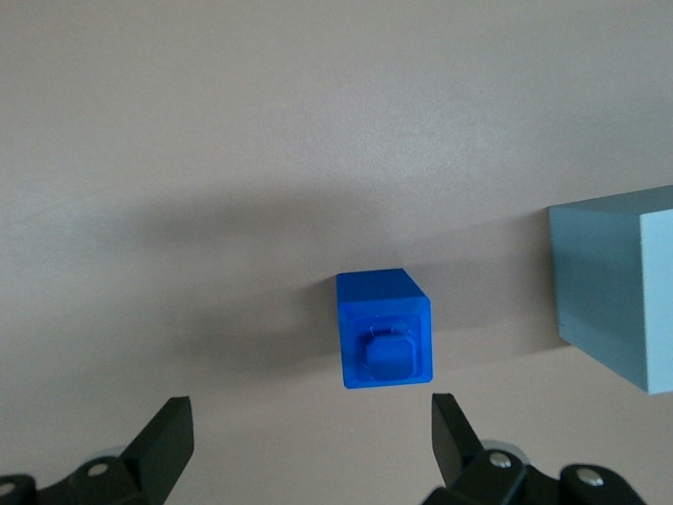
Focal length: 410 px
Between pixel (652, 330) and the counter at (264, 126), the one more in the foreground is pixel (652, 330).
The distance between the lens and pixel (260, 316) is 27.1 cm.
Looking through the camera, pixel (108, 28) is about 24.2 cm away.
